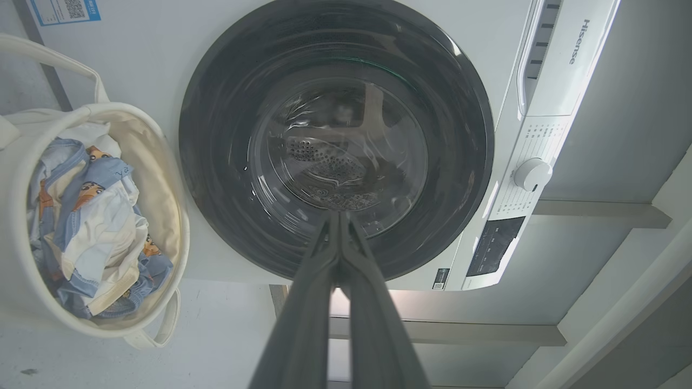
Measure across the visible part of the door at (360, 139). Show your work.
Real size ≈ 46.4 cm
Edges: (179, 139), (492, 139)
Size in pixels = 492 - 179 = 313 px
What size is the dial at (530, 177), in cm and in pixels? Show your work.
Real size ≈ 5.6 cm
Edges: (524, 189), (541, 160)
Size in pixels = √((541 - 524)² + (189 - 160)²) = 34 px
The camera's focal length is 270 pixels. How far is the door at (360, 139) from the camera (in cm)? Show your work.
Distance = focal length · real size / size in pixels = 270 · 46.4 / 313 = 40.0 cm
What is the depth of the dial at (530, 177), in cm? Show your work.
Distance = focal length · real size / size in pixels = 270 · 5.6 / 34 = 44.5 cm
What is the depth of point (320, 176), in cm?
50.0
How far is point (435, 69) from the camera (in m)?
0.35
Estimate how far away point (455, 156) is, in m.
0.41
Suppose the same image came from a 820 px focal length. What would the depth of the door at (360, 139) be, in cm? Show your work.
Distance = focal length · real size / size in pixels = 820 · 46.4 / 313 = 121.6 cm
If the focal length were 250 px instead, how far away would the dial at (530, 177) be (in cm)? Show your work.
Distance = focal length · real size / size in pixels = 250 · 5.6 / 34 = 41.2 cm
